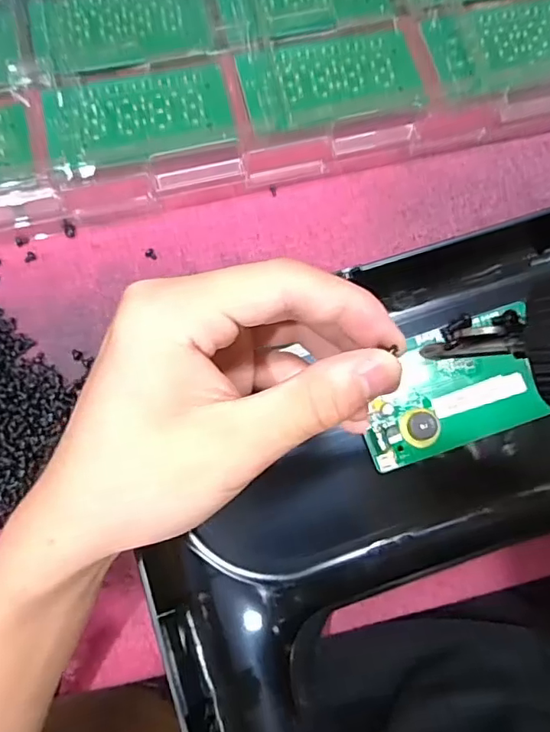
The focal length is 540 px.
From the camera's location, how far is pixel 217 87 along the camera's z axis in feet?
1.035

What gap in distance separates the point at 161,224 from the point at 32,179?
0.077 meters

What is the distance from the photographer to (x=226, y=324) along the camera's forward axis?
15.8 cm

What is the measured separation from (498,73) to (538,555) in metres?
0.273

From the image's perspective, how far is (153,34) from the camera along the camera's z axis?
324 mm

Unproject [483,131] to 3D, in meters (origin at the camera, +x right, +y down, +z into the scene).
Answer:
(0.124, -0.141, 0.319)

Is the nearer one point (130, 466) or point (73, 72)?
point (130, 466)

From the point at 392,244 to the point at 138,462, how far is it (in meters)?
0.206

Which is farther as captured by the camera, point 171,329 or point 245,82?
point 245,82

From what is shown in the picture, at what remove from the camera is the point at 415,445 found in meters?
0.273

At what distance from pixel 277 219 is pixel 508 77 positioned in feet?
0.538

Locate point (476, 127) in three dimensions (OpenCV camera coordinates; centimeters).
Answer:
(12.0, -14.3, 31.8)

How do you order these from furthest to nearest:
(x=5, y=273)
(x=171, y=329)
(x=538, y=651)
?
(x=538, y=651)
(x=5, y=273)
(x=171, y=329)

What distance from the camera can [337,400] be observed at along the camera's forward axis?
0.162 m

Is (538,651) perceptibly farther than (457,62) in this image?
Yes

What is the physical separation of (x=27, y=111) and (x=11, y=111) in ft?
0.035

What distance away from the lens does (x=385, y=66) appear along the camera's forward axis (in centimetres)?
32.2

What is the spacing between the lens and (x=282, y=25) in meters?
0.322

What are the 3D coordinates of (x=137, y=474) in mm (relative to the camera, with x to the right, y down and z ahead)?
(-41, 32, 159)

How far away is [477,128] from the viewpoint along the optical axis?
1.044 ft

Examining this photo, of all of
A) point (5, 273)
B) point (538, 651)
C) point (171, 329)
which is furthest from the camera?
point (538, 651)

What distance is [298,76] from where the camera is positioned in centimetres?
31.7

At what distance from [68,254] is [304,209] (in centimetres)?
13.7
